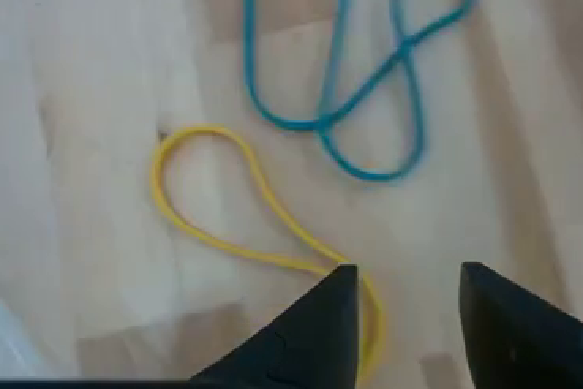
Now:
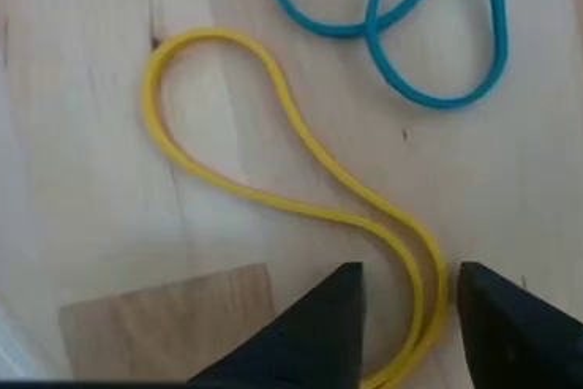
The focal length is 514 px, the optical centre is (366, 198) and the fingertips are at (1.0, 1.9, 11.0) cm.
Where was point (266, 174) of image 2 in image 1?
[243, 235]
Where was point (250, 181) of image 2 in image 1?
[231, 239]
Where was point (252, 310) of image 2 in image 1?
[230, 339]
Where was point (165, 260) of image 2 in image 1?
[162, 302]
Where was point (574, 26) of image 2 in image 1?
[473, 121]
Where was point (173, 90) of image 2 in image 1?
[174, 171]
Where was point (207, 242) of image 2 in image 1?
[197, 288]
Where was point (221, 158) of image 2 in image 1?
[210, 224]
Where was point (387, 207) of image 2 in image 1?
[337, 258]
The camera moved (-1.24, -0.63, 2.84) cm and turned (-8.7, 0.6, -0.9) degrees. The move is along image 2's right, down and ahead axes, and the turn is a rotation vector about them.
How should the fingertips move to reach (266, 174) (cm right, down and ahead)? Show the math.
Same point in image 1: (243, 235)
Lens distortion: small
Corrected for the turn = (243, 235) rotated by (8.7, -0.6, 0.9) degrees = (237, 155)
Shift in x = 237 - 266 = -29 px
Pixels from centre = 237 - 366 = -129 px
Depth = (focal length · move right - pixels from centre · move ahead) / shift = (514 · (-1.24) - (-129) · 2.84) / (-29) = (-637.36 - (-366.36)) / (-29) = -271 / (-29) = 9.3 cm
Right of the camera = (x - centre x) · depth / focal length = (266 - 366) · 9.3 / 514 = -1.8 cm
Down from the camera = (y - centre y) · depth / focal length = (174 - 198) · 9.3 / 514 = -0.4 cm
From the fingertips = (right, down, depth) - fingertips = (-1.8, -0.4, 9.3) - (1.0, 1.9, 11.0) = (-2.8, -2.3, -1.7) cm
Between the fingers? no
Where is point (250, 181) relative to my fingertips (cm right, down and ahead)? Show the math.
Same point in image 1: (231, 239)
Lens distortion: small
Corrected for the turn = (231, 239) rotated by (8.7, -0.6, 0.9) degrees = (225, 159)
Shift in x = 225 - 250 = -25 px
Pixels from centre = 225 - 366 = -141 px
Depth = (focal length · move right - pixels from centre · move ahead) / shift = (514 · (-1.24) - (-141) · 2.84) / (-25) = (-637.36 - (-400.44)) / (-25) = -236.92 / (-25) = 9.5 cm
Right of the camera = (x - centre x) · depth / focal length = (250 - 366) · 9.5 / 514 = -2.1 cm
Down from the camera = (y - centre y) · depth / focal length = (181 - 198) · 9.5 / 514 = -0.3 cm
From the fingertips = (right, down, depth) - fingertips = (-2.1, -0.3, 9.5) - (1.0, 1.9, 11.0) = (-3.1, -2.2, -1.5) cm
Between the fingers? no
